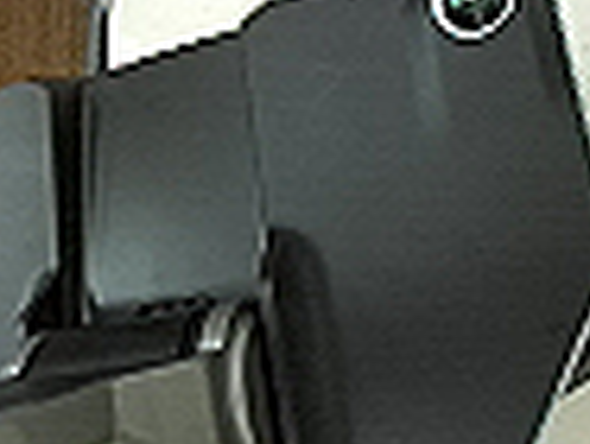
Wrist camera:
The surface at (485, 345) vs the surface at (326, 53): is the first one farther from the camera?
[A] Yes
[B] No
B

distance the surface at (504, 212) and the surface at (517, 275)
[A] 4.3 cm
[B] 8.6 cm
A

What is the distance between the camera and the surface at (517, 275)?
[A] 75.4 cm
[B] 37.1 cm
B

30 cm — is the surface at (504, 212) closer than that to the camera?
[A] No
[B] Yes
A

